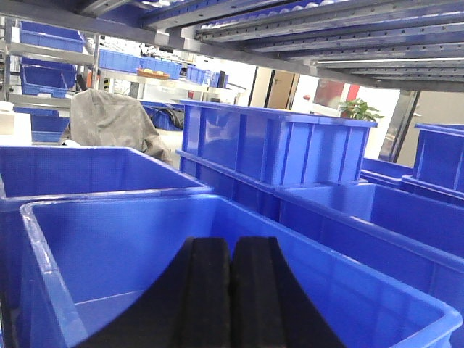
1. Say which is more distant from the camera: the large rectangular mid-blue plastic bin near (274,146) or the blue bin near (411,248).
Between the large rectangular mid-blue plastic bin near (274,146) and the blue bin near (411,248), the one lying at greater depth is the large rectangular mid-blue plastic bin.
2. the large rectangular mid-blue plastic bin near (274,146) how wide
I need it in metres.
The width of the large rectangular mid-blue plastic bin near (274,146) is 0.160 metres.
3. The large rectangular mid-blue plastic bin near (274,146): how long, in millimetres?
The span of the large rectangular mid-blue plastic bin near (274,146) along its longest direction is 500 millimetres.
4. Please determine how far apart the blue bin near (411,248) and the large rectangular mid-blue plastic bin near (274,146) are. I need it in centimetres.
The direct distance between the blue bin near (411,248) and the large rectangular mid-blue plastic bin near (274,146) works out to 33.4 centimetres.
